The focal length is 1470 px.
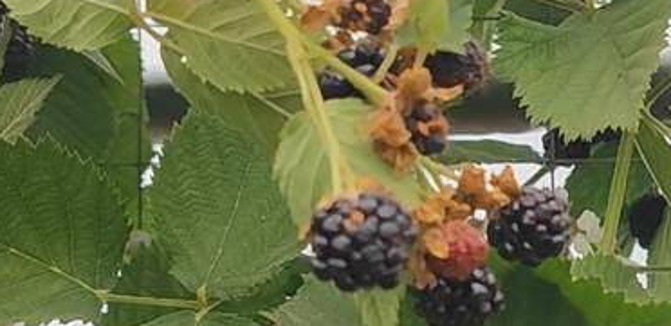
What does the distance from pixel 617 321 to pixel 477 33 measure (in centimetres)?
21

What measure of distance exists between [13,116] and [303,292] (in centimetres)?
16

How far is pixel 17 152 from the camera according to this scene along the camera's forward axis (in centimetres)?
49

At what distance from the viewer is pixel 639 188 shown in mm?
652

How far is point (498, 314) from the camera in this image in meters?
0.44

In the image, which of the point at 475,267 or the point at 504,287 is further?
the point at 504,287

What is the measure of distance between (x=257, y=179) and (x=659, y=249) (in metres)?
0.21

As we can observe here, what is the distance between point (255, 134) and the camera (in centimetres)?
49

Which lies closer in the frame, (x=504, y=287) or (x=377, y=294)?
(x=377, y=294)

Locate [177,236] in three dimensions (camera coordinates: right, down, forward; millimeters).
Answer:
(-52, 25, 497)

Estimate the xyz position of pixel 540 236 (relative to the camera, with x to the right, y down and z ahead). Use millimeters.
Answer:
(55, 20, 393)

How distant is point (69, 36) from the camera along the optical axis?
463 millimetres

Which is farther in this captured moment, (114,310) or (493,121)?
(493,121)

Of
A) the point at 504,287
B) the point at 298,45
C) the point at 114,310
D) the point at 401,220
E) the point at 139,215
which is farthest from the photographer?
the point at 139,215

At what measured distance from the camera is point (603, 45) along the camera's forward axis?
513 millimetres

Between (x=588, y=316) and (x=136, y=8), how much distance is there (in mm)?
170

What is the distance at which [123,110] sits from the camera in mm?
696

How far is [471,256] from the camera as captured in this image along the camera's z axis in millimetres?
340

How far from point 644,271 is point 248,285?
0.15 metres

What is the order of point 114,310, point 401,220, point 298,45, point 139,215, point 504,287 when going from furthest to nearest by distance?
point 139,215 > point 114,310 > point 504,287 > point 298,45 > point 401,220

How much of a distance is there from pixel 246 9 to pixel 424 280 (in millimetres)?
135

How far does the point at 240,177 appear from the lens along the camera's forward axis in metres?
0.50

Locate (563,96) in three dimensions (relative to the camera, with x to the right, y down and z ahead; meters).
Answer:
(0.08, -0.02, 0.50)
